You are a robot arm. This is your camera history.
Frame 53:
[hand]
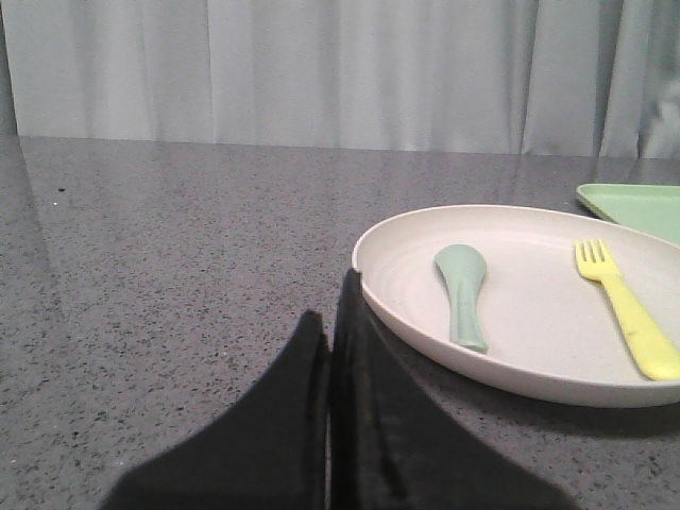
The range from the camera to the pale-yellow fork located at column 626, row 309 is 30.7 centimetres.
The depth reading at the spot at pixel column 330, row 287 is 35.0 centimetres.
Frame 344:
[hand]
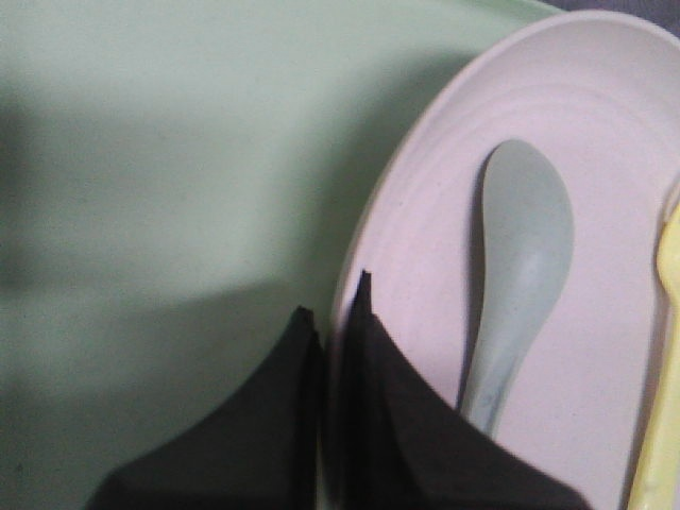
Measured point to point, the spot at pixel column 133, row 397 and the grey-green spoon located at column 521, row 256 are 12.7 centimetres apart.
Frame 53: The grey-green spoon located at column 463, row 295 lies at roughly 31.6 centimetres from the camera.
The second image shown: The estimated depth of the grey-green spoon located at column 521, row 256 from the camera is 17.9 centimetres.
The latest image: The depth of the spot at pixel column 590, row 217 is 20.5 centimetres.
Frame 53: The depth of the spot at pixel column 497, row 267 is 37.4 centimetres.
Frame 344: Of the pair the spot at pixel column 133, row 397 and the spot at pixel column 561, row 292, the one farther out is the spot at pixel column 561, row 292.
